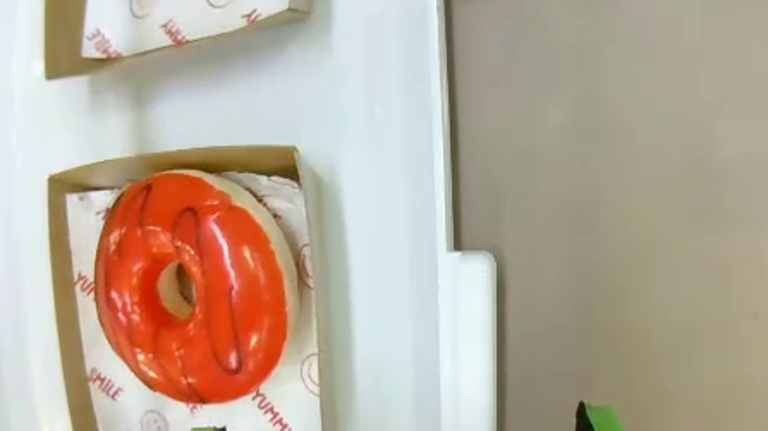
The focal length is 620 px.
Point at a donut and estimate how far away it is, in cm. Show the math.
Location: (195, 270)
Endpoints: (195, 172), (195, 402)
Span in the image = 402 − 172 = 230 px
Real span ≈ 8.8 cm
Distance from the camera = focal length × real span / span in the image = 620 × 8.8 / 230 = 23.7 cm
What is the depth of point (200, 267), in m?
0.217
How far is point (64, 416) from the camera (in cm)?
31.2
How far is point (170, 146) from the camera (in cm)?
26.6
